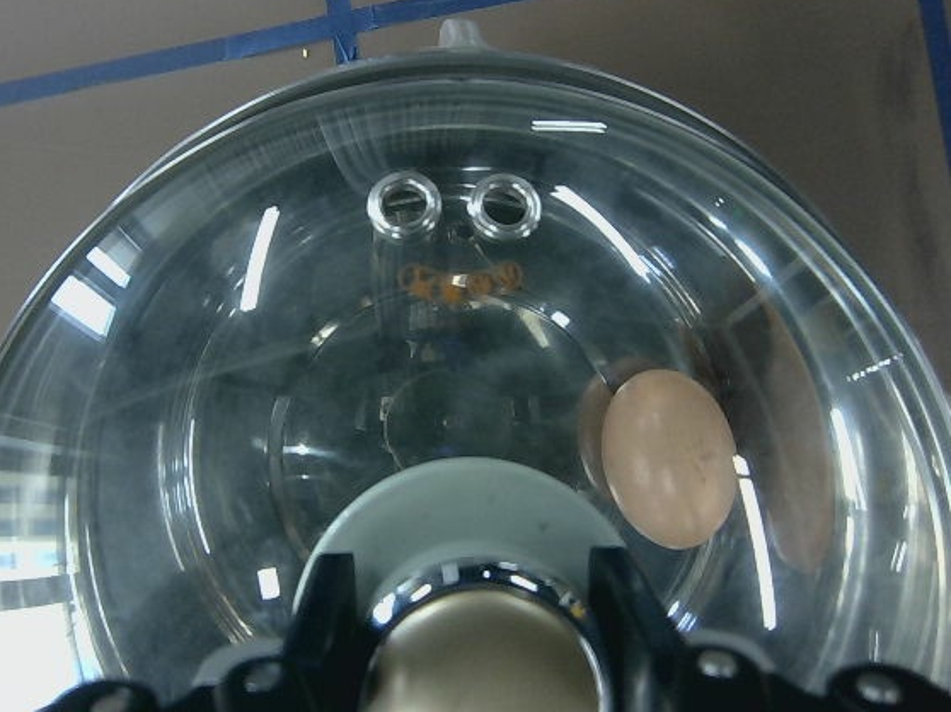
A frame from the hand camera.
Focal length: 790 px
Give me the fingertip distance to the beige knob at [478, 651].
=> 0.031 meters.
